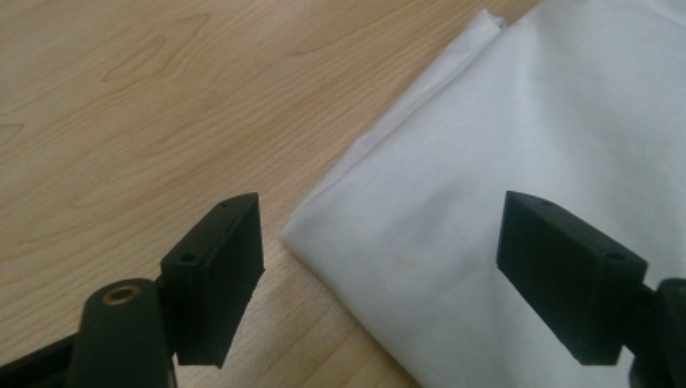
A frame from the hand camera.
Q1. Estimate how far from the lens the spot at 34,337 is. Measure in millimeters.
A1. Roughly 126 millimeters from the viewpoint.

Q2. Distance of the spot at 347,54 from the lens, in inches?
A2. It's about 6.8 inches away.

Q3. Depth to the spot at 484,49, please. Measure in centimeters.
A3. About 15.9 centimeters from the camera.

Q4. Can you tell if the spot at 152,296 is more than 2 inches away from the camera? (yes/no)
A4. yes

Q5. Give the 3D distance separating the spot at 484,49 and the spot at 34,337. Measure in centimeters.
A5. Close to 21.4 centimeters.

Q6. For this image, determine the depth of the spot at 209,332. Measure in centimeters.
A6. Around 6.8 centimeters.

